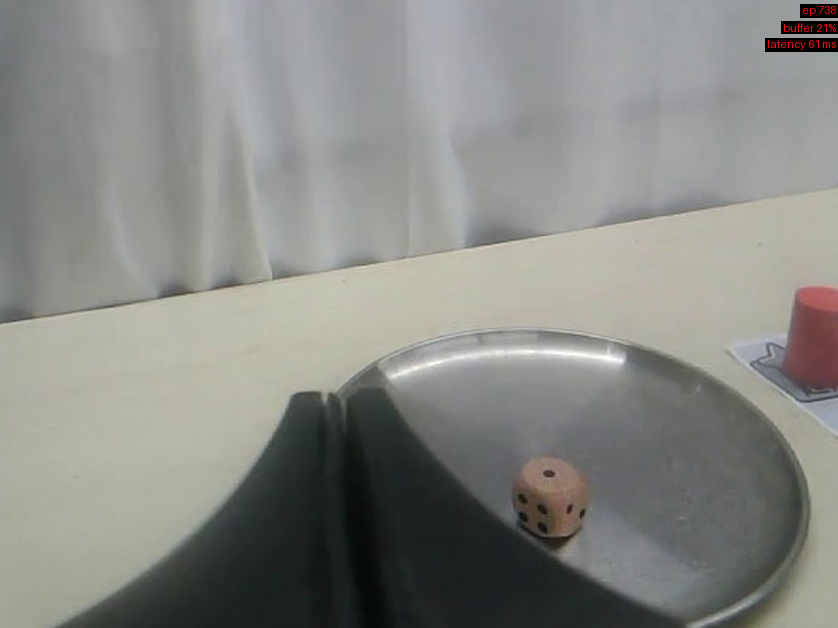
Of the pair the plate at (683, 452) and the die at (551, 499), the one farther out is the plate.
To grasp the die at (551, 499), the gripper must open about 3.4 cm.
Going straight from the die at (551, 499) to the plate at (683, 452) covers 10.7 cm.
